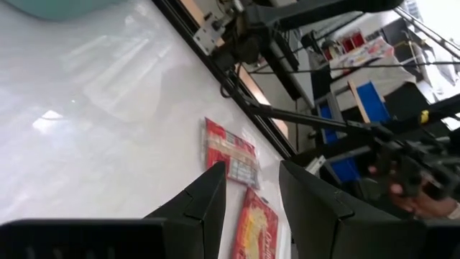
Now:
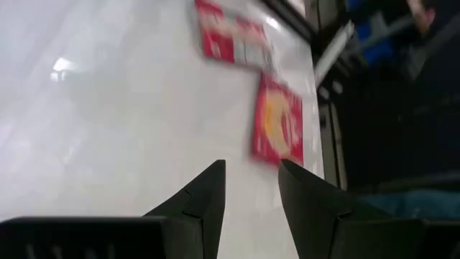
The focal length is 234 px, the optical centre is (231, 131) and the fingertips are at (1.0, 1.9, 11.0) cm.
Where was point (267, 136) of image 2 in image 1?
[245, 251]
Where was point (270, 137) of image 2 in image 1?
[248, 251]
